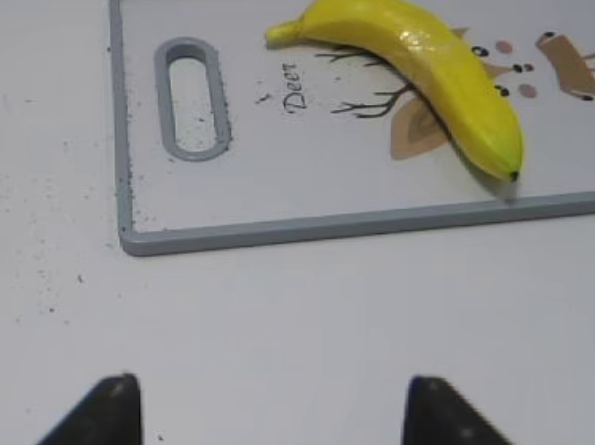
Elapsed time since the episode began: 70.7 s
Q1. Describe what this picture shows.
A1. A yellow banana lies on a grey-edged cutting board decorated with a cartoon deer, on a white surface scattered with dark specks, with two dark gripper fingertips at the bottom edge.

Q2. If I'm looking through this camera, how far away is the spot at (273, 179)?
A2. Roughly 44.4 centimeters

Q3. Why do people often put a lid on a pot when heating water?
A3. A lid keeps the heat in so the water boils faster.

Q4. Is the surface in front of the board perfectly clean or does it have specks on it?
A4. It has small dark specks scattered on it.

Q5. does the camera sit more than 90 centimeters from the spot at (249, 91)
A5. Nope

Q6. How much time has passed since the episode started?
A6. 70.7 seconds have passed since the episode started.

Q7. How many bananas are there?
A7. Just one.

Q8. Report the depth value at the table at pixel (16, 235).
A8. Roughly 41.7 centimeters

